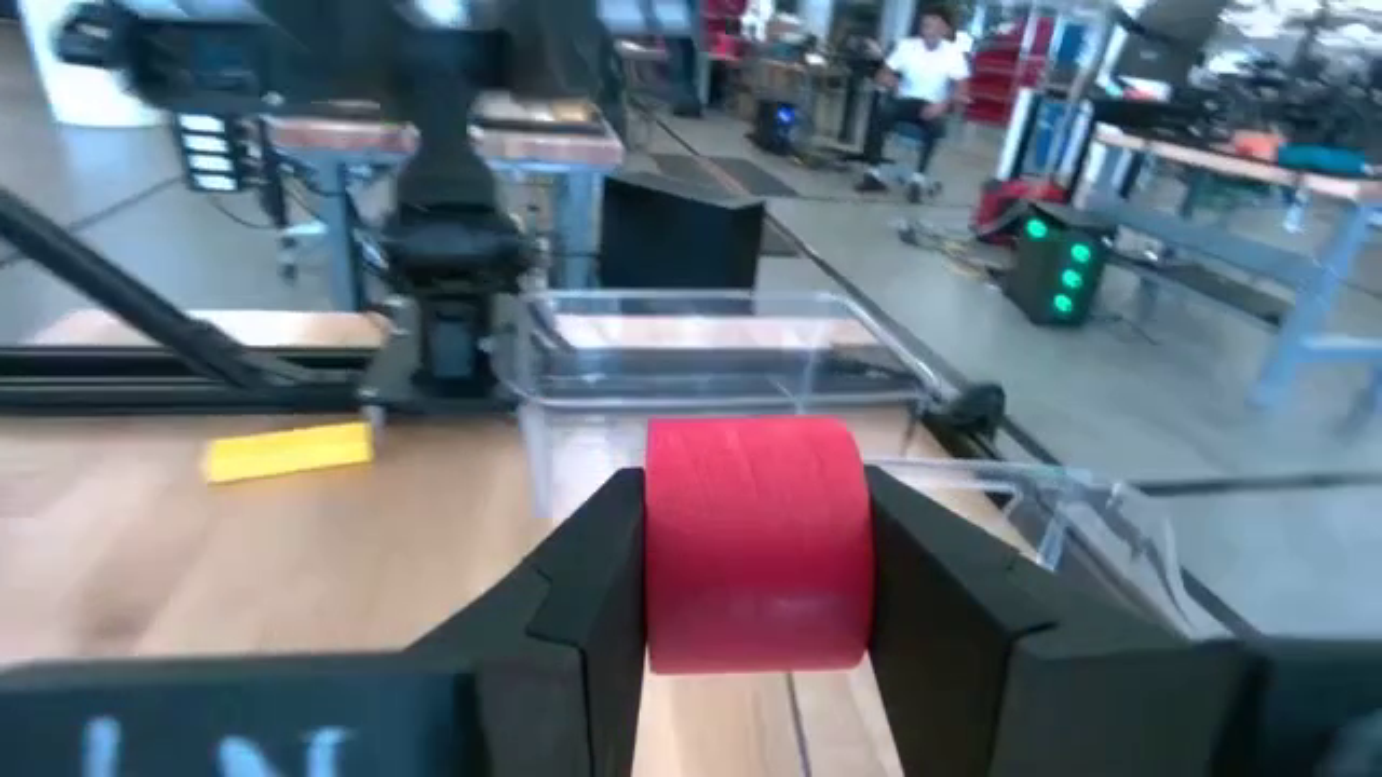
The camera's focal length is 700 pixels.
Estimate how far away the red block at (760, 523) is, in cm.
9.6
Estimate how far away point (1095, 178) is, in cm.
339.1
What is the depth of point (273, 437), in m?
0.43
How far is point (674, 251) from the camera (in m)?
2.39
